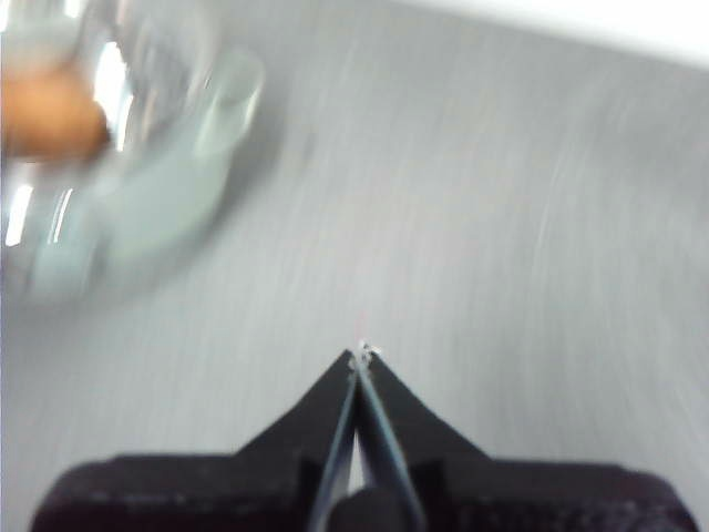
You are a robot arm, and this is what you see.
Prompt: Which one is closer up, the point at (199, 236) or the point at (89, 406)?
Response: The point at (89, 406).

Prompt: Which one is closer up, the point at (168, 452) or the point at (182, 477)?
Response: The point at (182, 477).

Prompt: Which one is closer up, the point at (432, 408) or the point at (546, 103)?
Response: The point at (432, 408).

